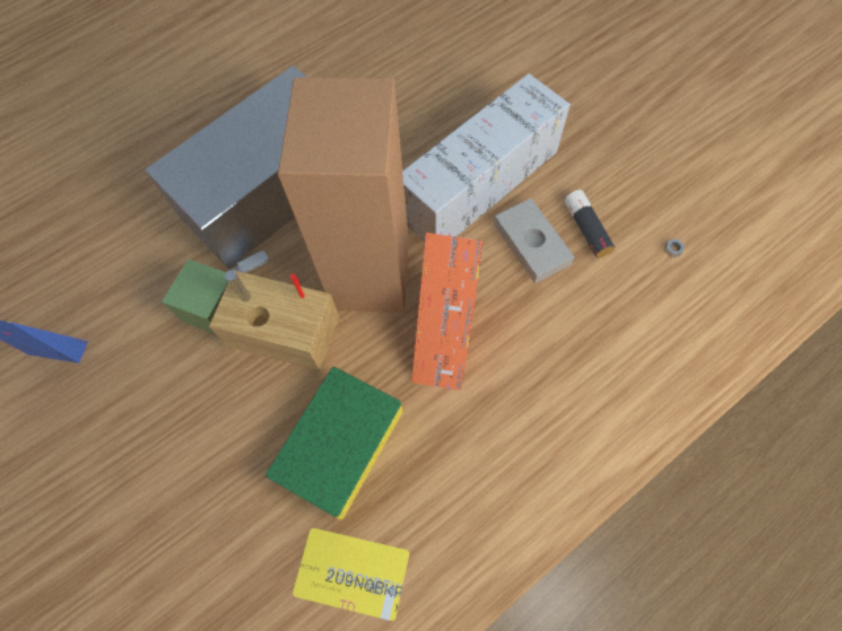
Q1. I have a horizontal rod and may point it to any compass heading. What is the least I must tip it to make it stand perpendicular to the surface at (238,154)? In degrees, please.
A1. 90

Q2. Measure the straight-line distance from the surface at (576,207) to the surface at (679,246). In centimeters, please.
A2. 11

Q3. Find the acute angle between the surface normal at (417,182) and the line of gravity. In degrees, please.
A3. 0

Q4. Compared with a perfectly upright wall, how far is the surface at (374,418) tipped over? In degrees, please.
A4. 90

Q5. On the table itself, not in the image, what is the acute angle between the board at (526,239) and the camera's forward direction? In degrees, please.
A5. 25

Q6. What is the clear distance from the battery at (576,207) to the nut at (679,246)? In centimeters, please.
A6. 5

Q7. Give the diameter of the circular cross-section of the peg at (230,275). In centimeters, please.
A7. 1

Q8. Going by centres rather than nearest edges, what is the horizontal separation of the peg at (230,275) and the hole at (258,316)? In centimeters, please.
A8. 2

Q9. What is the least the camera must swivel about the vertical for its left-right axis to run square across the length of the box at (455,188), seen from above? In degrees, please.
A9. 51

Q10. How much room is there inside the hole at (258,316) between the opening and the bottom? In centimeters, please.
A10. 2

